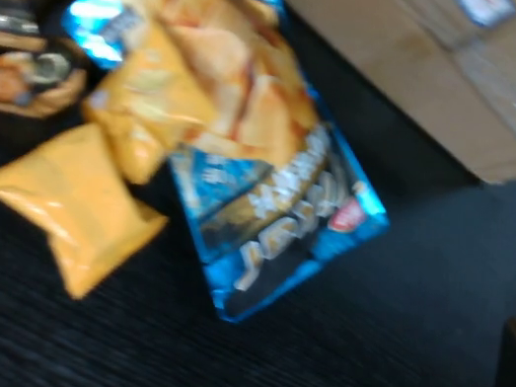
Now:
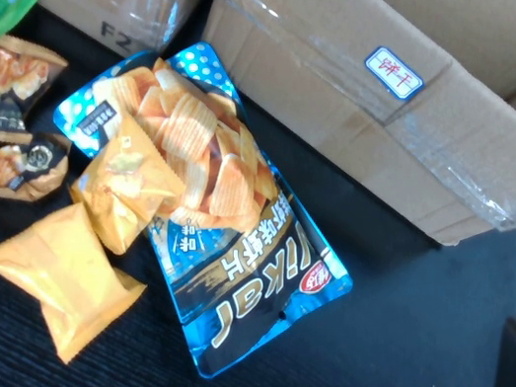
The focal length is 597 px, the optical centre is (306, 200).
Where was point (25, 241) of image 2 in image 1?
[32, 164]
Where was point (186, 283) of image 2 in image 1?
[210, 219]
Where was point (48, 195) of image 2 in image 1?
[59, 113]
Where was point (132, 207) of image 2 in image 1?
[154, 131]
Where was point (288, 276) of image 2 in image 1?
[322, 215]
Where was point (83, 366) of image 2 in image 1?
[96, 302]
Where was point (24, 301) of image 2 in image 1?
[30, 231]
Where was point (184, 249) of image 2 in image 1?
[208, 180]
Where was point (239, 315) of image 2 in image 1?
[268, 256]
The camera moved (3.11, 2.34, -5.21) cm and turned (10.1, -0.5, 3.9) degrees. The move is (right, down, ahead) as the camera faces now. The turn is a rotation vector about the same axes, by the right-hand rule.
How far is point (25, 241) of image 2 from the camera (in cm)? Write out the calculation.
Match in image 1: (32, 164)
Lens distortion: small
Corrected for the turn = (32, 164) rotated by (-10.1, 0.5, -3.9) degrees = (38, 288)
Parallax in y = 288 − 241 = 47 px
Pixels from centre = 288 − 200 = 88 px
Depth = (focal length × move down − pixels from centre × move ahead) / parallax = (597 × 2.34 − 88 × (-5.21)) / 47 = (1396.98 − (-458.48)) / 47 = 1855.46 / 47 = 39.5 cm
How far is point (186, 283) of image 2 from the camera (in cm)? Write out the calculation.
Match in image 1: (210, 219)
Lens distortion: small
Corrected for the turn = (210, 219) rotated by (-10.1, 0.5, -3.9) degrees = (218, 332)
Parallax in y = 332 − 283 = 49 px
Pixels from centre = 332 − 200 = 132 px
Depth = (focal length × move down − pixels from centre × move ahead) / parallax = (597 × 2.34 − 132 × (-5.21)) / 49 = (1396.98 − (-687.72)) / 49 = 2084.7 / 49 = 42.5 cm
